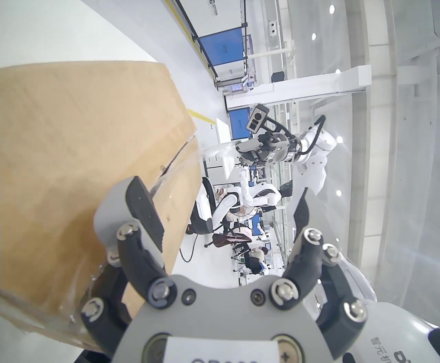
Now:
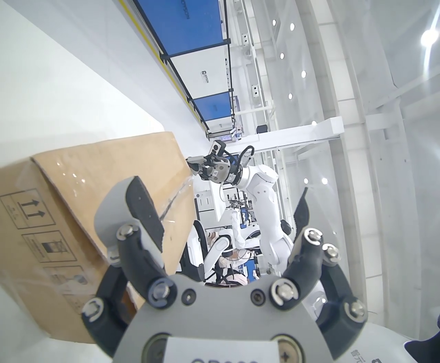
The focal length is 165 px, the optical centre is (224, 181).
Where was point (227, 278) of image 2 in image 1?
[234, 230]
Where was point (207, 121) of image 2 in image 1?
[216, 66]
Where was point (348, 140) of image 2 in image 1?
[373, 94]
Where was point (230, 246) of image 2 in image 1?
[238, 203]
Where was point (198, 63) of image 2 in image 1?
out of view
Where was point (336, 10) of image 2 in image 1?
out of view
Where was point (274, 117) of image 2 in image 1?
[292, 62]
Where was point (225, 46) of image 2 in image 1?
out of view
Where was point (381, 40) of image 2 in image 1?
out of view
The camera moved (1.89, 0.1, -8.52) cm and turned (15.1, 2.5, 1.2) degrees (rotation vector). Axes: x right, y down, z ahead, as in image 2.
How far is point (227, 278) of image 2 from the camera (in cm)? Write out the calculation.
Same point in image 1: (234, 230)
Lens distortion: small
With the camera's turn undone = (234, 230) rotated by (-15.1, -2.5, -1.2) degrees = (229, 282)
Parallax in y = 282 - 278 = 4 px, too small to triangulate
Depth by eye ≈ 254.2 cm
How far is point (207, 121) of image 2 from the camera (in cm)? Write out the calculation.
Same point in image 1: (216, 66)
Lens distortion: small
With the camera's turn undone = (216, 66) rotated by (-15.1, -2.5, -1.2) degrees = (209, 122)
Parallax in x = 209 - 207 = 2 px, too small to triangulate
Depth by eye ≈ 505.1 cm
